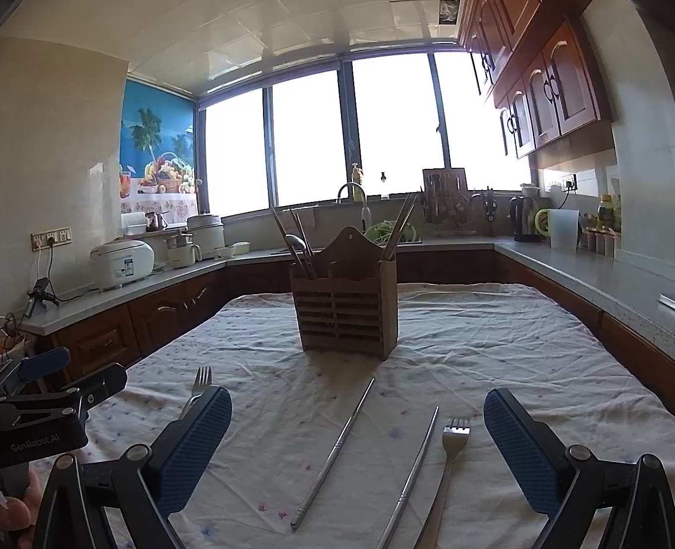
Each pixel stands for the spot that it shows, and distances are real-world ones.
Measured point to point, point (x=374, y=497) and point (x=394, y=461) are 4 cm apart.
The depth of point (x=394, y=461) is 21 cm.
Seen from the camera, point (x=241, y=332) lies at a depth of 58 cm.
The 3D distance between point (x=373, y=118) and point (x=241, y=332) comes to 195 cm.
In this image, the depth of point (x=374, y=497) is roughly 18 cm.
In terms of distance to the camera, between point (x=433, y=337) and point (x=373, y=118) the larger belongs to point (x=373, y=118).
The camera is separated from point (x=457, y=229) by 167 cm.
